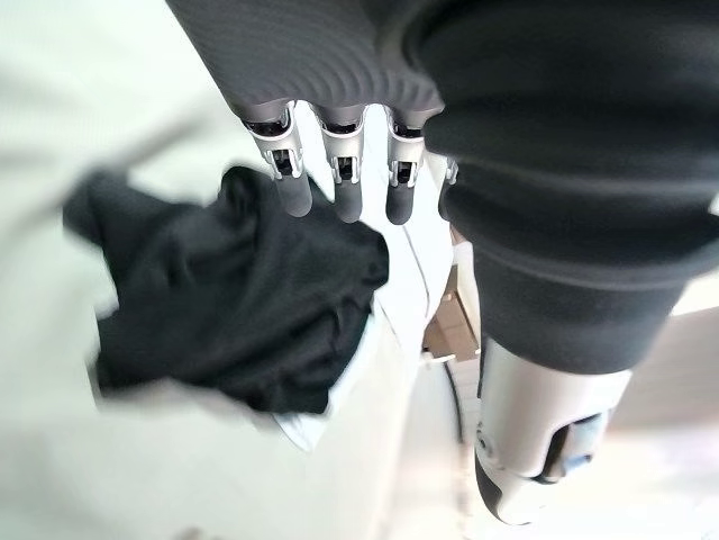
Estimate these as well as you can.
Quick sanity check: pixel (34, 362) more than 30 cm out from the camera? Answer yes or no.
no
Quick sanity check: pixel (547, 302) more than 3 cm out from the camera? Answer yes or no.
yes
Quick sanity check: pixel (244, 506) more than 20 cm out from the camera? Answer yes or no.
yes
Quick sanity check: pixel (257, 390) more than 76 cm out from the camera? Answer yes or no.
no
Quick sanity check: pixel (298, 374) more than 20 cm out from the camera? Answer yes or no.
yes
Quick sanity check: pixel (366, 296) more than 30 cm out from the camera? Answer yes or no.
yes
Let me know the depth of pixel (522, 480).
8 cm
